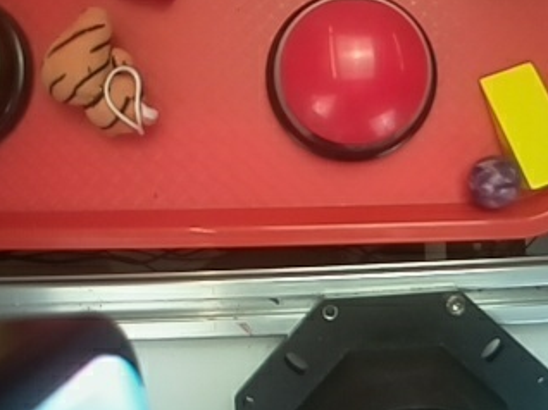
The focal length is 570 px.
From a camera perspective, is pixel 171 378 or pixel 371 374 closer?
pixel 371 374

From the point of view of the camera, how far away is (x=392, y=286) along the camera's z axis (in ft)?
0.926

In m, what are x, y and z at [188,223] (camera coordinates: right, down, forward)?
(-0.043, 0.009, 0.297)

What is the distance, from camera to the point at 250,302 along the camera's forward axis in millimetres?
292

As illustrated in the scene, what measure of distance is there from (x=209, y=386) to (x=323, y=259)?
85 mm

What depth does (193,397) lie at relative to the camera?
0.301 metres

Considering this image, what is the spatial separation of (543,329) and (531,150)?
0.301ft

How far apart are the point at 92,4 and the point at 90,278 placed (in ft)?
0.465

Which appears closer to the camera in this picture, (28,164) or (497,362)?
(497,362)

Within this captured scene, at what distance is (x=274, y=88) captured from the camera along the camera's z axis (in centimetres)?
27.9

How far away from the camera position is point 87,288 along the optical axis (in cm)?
30.1

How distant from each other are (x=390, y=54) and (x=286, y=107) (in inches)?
2.22

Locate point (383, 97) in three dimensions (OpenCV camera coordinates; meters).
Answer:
(0.051, -0.051, 0.264)

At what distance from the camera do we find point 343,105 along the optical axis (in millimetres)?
267

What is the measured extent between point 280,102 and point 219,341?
124 mm

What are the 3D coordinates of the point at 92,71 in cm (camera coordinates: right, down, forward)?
(-8.4, -6.1, 26.9)

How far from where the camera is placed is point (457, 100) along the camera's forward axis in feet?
0.938

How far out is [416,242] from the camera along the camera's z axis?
283 mm

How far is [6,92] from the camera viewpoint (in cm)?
29.4

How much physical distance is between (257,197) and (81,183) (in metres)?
0.092
